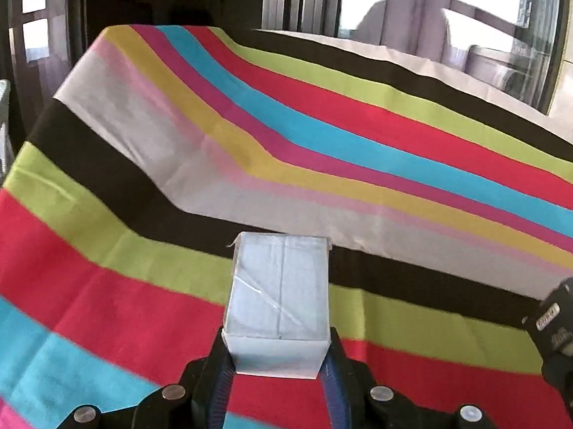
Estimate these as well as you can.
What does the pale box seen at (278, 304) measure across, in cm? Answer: 3.2 cm
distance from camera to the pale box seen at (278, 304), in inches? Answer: 3.8 in
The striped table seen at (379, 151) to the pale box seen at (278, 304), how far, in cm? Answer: 36.0 cm
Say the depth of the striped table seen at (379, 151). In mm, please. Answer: 387 mm
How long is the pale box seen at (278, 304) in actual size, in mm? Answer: 53 mm
